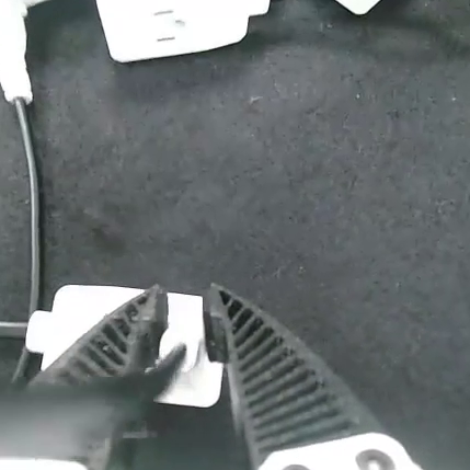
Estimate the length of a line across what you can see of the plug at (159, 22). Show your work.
Physical size ≈ 4.8 cm
Edge pixels: (102, 22), (248, 22)
Size in the image = 248 - 102 = 146 px
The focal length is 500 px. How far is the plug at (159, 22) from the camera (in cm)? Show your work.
Distance = focal length · physical size / size in the image = 500 · 4.8 / 146 = 16.4 cm
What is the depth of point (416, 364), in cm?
15.3
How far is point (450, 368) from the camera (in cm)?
15.3
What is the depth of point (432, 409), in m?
0.15
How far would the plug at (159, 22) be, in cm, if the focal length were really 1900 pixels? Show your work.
Distance = focal length · physical size / size in the image = 1900 · 4.8 / 146 = 62.5 cm
